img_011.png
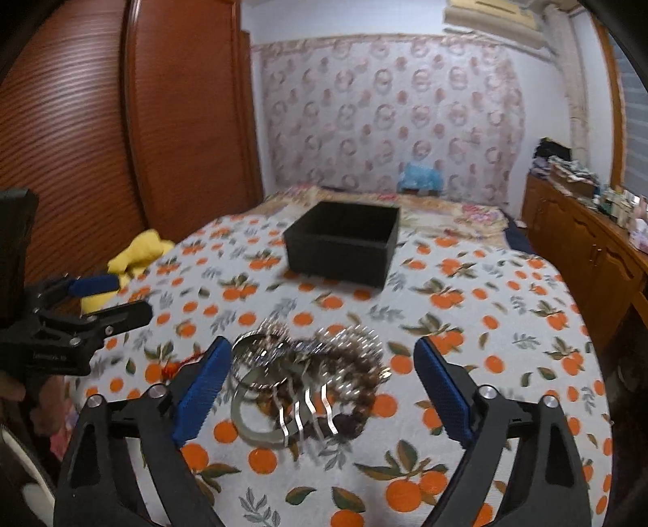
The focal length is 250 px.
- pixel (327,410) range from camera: 6.3 inches.
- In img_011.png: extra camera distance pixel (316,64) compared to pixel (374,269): 52.2 inches.
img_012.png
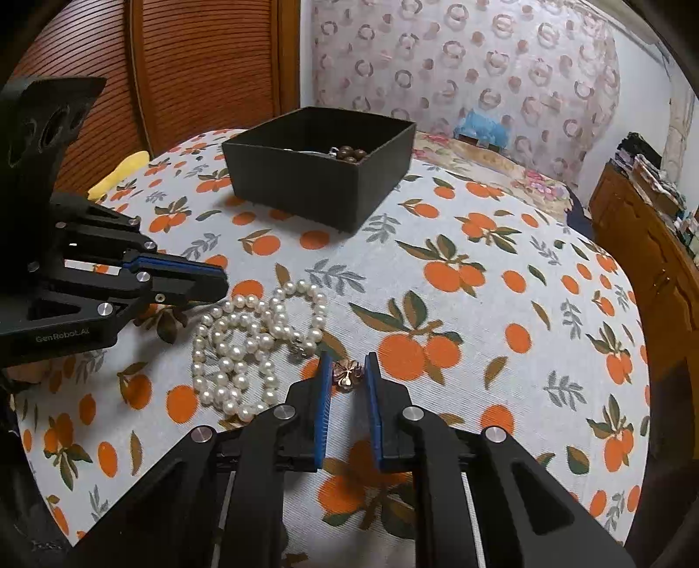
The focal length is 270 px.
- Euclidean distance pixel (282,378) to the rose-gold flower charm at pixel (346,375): 1.3 inches.
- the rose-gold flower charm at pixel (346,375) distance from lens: 5.0 inches.
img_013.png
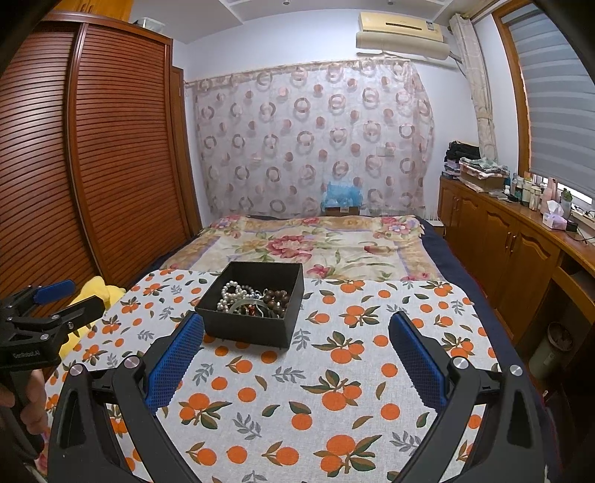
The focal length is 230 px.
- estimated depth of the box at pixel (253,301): 13.6 inches.
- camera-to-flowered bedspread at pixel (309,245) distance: 47.6 inches.
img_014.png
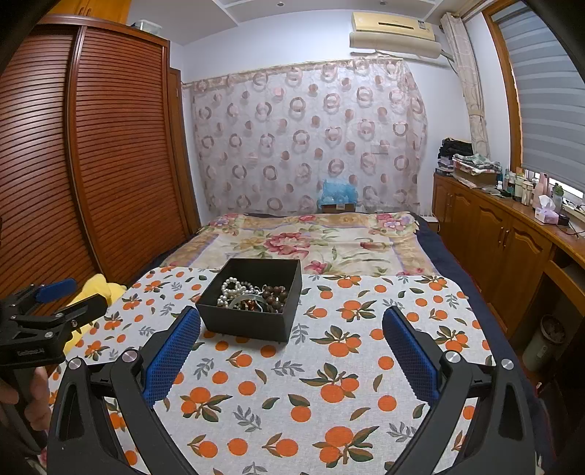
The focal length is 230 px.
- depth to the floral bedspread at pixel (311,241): 47.8 inches.
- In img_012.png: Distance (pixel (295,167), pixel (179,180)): 7.8 inches.
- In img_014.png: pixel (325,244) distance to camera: 45.9 inches.
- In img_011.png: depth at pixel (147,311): 5.5 inches.
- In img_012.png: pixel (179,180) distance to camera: 10.2 inches.
